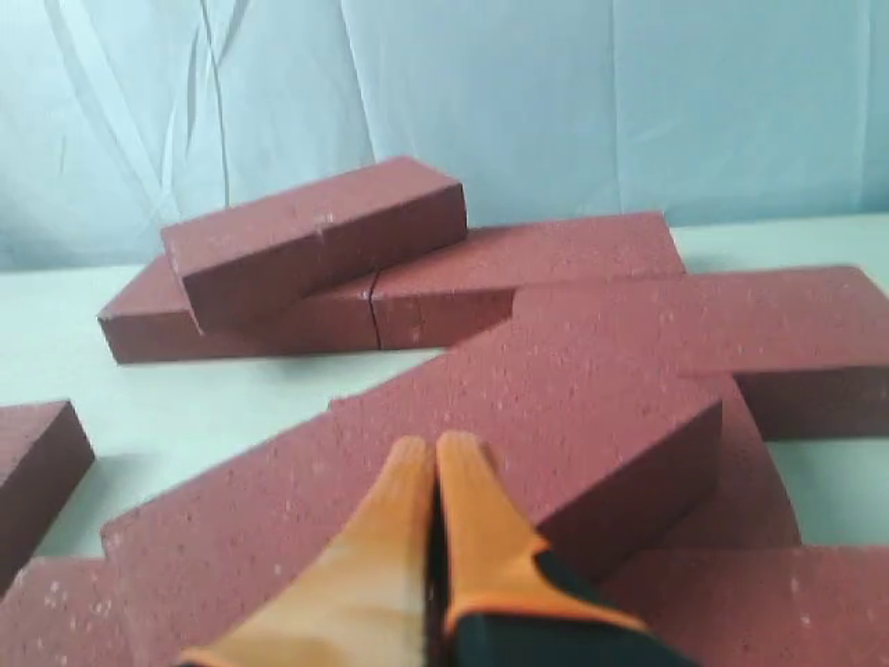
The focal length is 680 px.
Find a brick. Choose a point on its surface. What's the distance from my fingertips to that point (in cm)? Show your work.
Where the fingertips would meet: at (439, 485), depth ≈ 12.0 cm
Brick: at (245, 260), depth ≈ 50.8 cm
Ahead = object depth - fingertip depth = 50.8 - 12.0 = 38.8 cm
Right of the fingertips ≈ -14.6 cm
Down from the fingertips ≈ -6.4 cm
Straight-line distance = √(ahead² + right² + down²) = √(38.8² + (-14.6)² + (-6.4)²) = 41.9 cm
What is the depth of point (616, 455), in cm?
27.2
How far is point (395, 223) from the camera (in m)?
0.557
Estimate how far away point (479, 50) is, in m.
0.623
